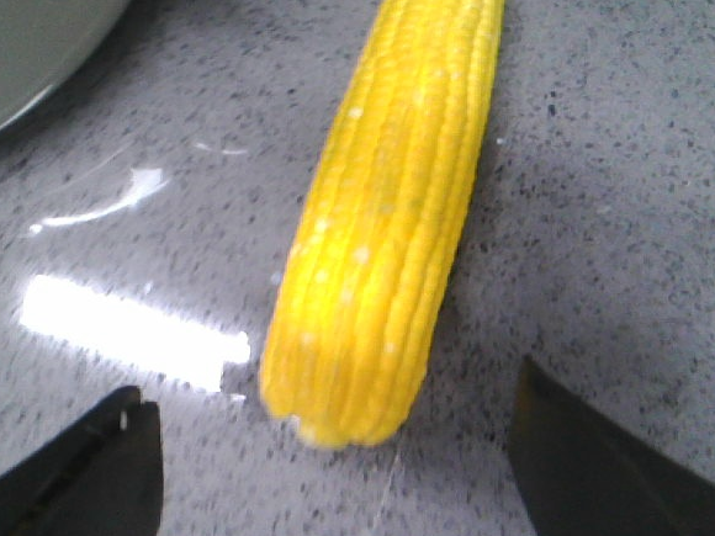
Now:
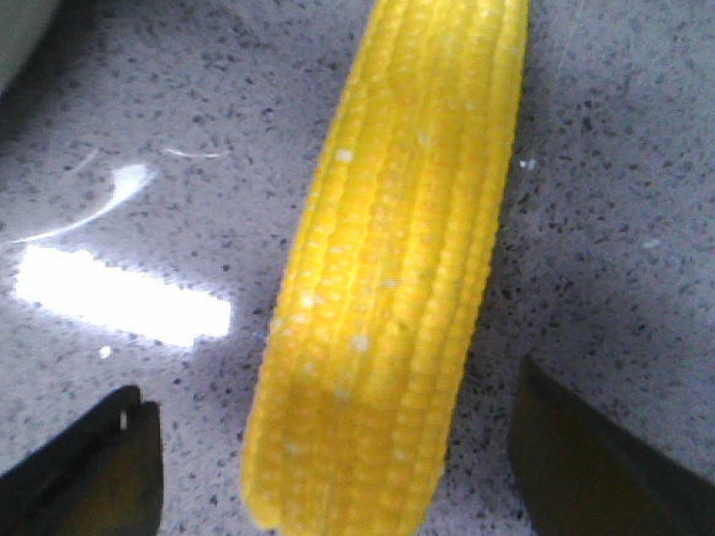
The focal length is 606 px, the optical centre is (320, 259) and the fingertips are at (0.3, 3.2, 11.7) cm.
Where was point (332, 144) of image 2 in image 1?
[345, 106]
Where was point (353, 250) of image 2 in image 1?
[359, 183]
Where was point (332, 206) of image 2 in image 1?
[343, 152]
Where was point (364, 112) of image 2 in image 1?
[371, 80]
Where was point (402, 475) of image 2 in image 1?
[392, 365]
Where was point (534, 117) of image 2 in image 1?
[509, 103]
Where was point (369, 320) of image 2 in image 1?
[370, 236]
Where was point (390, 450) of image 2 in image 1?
[382, 343]
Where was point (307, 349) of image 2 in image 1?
[320, 262]
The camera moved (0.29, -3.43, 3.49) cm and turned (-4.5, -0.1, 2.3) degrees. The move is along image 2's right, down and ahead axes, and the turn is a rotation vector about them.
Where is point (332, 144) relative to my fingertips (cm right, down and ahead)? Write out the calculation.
Same point in image 1: (345, 106)
Lens distortion: small
Without the rotation = (345, 106) rotated by (4.5, 0.1, -2.3) degrees = (339, 53)
Disparity in y = 53 - 144 = -91 px
Pixels from centre = 53 - 259 = -206 px
Depth = (focal length · move down - pixels from centre · move ahead) / disparity = (606 · (-3.43) - (-206) · 3.49) / (-91) = (-2078.58 - (-718.94)) / (-91) = -1359.64 / (-91) = 14.9 cm
Right of the camera = (x - centre x) · depth / focal length = (332 - 320) · 14.9 / 606 = 0.3 cm
Down from the camera = (y - centre y) · depth / focal length = (144 - 259) · 14.9 / 606 = -2.8 cm
From the fingertips = (right, down, depth) - fingertips = (0.3, -2.8, 14.9) - (0.3, 3.2, 11.7) = (0.0, -6.0, 3.2) cm
Between the fingers? no
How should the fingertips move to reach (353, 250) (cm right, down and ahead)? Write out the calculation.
Same point in image 1: (359, 183)
Lens distortion: small
Without the rotation = (359, 183) rotated by (4.5, 0.1, -2.3) degrees = (356, 133)
Disparity in y = 133 - 250 = -117 px
Pixels from centre = 133 - 259 = -126 px
Depth = (focal length · move down - pixels from centre · move ahead) / disparity = (606 · (-3.43) - (-126) · 3.49) / (-117) = (-2078.58 - (-439.74)) / (-117) = -1638.84 / (-117) = 14.0 cm
Right of the camera = (x - centre x) · depth / focal length = (353 - 320) · 14.0 / 606 = 0.8 cm
Down from the camera = (y - centre y) · depth / focal length = (250 - 259) · 14.0 / 606 = -0.2 cm
From the fingertips = (right, down, depth) - fingertips = (0.8, -0.2, 14.0) - (0.3, 3.2, 11.7) = (0.5, -3.4, 2.3) cm
Between the fingers? no
